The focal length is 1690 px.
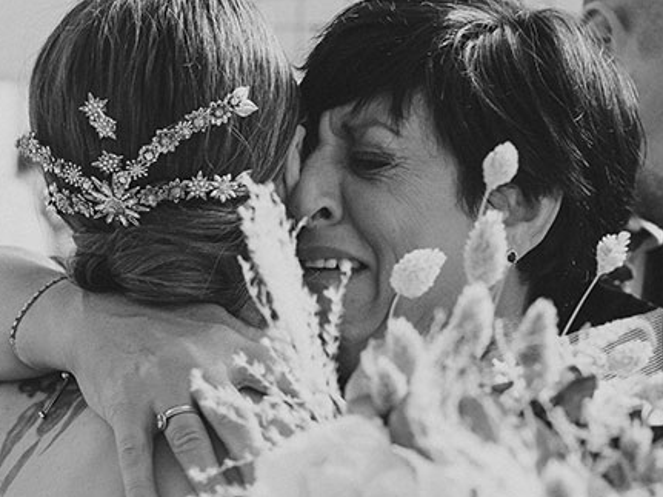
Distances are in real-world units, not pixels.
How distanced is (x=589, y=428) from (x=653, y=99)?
1230 mm

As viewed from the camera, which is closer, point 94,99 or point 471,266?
point 471,266

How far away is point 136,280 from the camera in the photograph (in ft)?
5.09

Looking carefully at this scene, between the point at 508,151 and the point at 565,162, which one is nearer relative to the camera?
the point at 508,151

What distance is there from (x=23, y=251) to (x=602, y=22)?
880mm

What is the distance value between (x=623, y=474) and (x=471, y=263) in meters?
0.17

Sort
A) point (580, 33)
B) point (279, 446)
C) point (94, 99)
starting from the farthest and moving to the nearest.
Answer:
1. point (580, 33)
2. point (94, 99)
3. point (279, 446)

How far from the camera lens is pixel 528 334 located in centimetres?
106

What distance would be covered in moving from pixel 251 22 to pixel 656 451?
2.26 feet

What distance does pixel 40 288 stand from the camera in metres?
1.70

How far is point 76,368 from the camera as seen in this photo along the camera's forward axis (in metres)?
1.52

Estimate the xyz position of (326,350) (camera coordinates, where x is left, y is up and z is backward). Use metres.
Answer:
(0.00, -0.08, -1.28)

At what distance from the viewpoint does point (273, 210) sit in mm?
1138

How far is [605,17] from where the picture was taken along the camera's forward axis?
231 centimetres

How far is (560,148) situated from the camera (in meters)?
1.71

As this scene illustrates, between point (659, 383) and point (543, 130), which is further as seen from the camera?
point (543, 130)

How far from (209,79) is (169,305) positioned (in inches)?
8.4

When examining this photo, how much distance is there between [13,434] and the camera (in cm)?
156

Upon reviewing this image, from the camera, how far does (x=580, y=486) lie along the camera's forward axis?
0.96 metres

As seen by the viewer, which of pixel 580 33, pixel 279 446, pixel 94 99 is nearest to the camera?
pixel 279 446

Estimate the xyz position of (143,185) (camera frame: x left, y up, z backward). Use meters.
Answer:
(0.16, 0.05, -1.49)

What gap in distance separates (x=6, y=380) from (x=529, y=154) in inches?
22.2

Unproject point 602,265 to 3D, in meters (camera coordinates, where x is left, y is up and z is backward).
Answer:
(-0.19, -0.01, -1.17)
